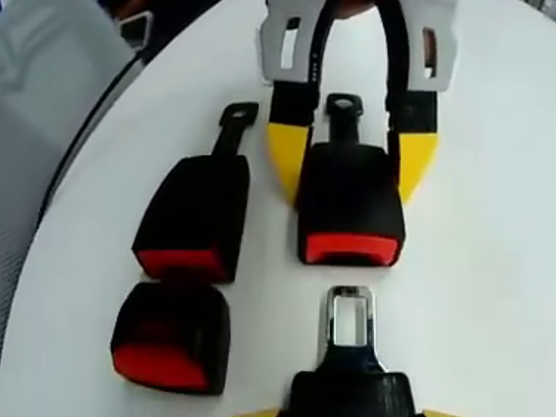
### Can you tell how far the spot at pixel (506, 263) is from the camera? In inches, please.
5.9

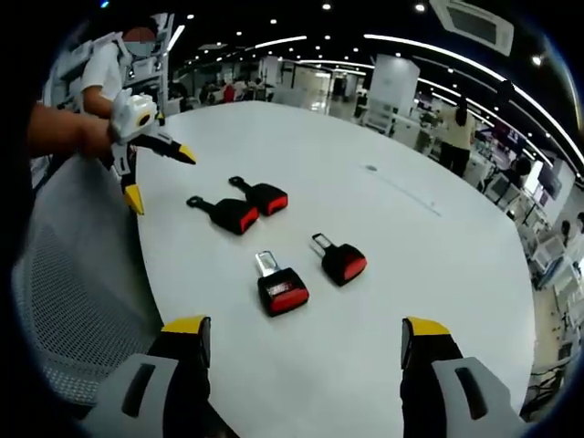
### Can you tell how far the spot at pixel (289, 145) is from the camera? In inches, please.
24.7

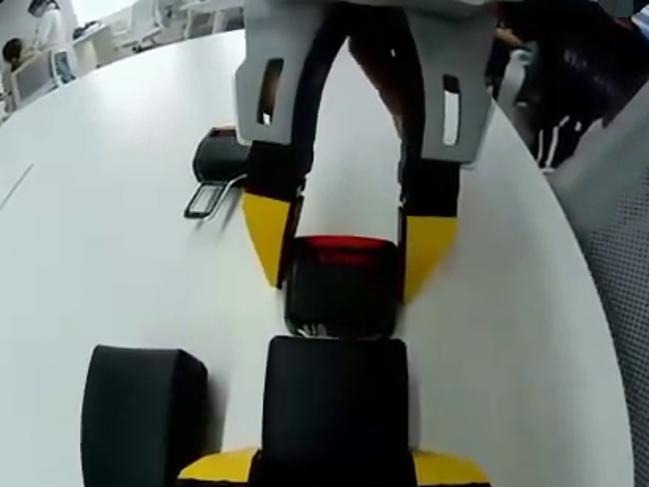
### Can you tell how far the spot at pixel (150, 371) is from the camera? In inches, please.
4.4

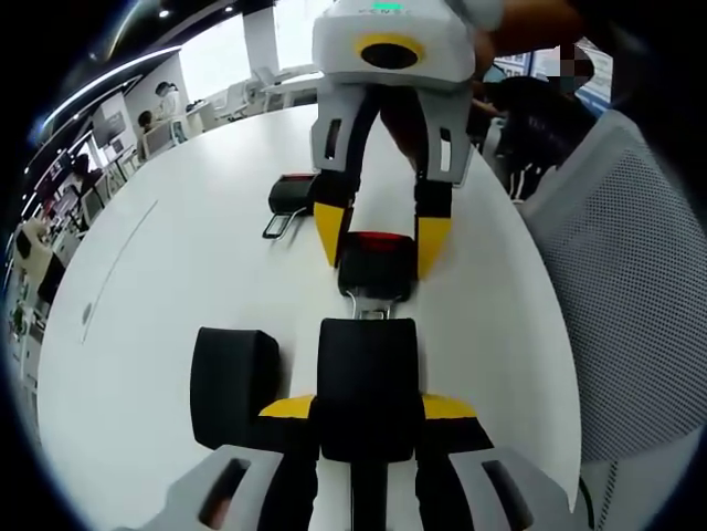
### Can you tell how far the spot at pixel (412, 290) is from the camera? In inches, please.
6.6

